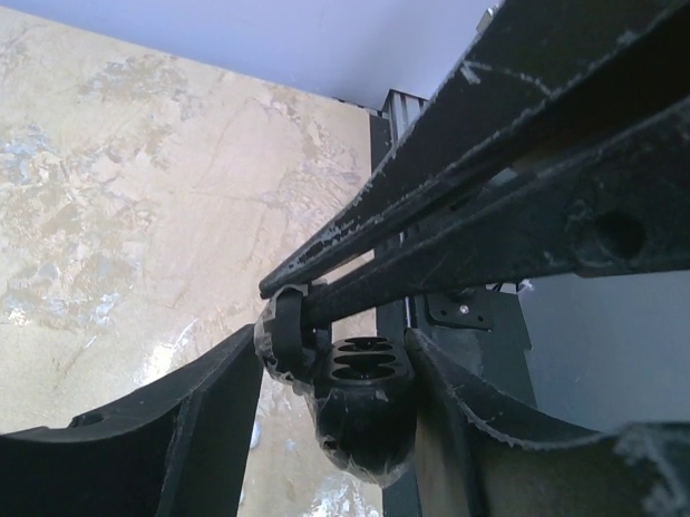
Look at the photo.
Input: Estimate the real-world distance between the spot at pixel <465, 469> and the spot at pixel <320, 138>. In cm, please. Reply in plain English.
Output: 51.4 cm
Input: Find the distance between the spot at pixel <465, 469> and the camera. In cm, please. Reply in plain English.
Output: 6.8 cm.
Input: I want to know how far the spot at pixel <13, 37> is from the camera. In cm, please. Reply in plain English.
Output: Close to 49.3 cm.
Input: How far does the spot at pixel <543, 13> sit from the spot at pixel <78, 293>? In cm, please. Reply in plain English.
Output: 37.2 cm
Input: Length of the straight line joining the spot at pixel <13, 37> and the spot at pixel <246, 445>? In cm, please. Reply in plain English.
Output: It comes to 58.5 cm.
Input: please estimate depth for the spot at pixel <78, 293>
In cm, please. Reply in plain English.
Output: It's about 34.1 cm away.
